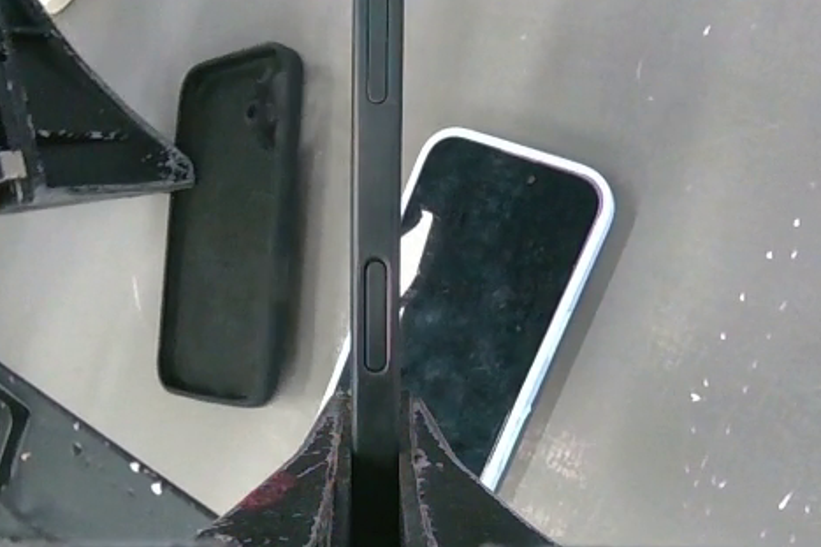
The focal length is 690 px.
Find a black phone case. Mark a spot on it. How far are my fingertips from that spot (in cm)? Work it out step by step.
Where the fingertips would meet: pixel (381, 411), depth ≈ 14.9 cm
Black phone case: pixel (229, 259), depth ≈ 31.1 cm
Ahead = object depth - fingertip depth = 31.1 - 14.9 = 16.2 cm
Right of the fingertips ≈ -7.3 cm
Down from the fingertips ≈ -4.6 cm
Straight-line distance = √(ahead² + right² + down²) = √(16.2² + (-7.3)² + (-4.6)²) = 18.4 cm
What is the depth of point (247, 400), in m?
0.298
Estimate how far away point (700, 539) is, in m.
0.226
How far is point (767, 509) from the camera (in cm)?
21.8
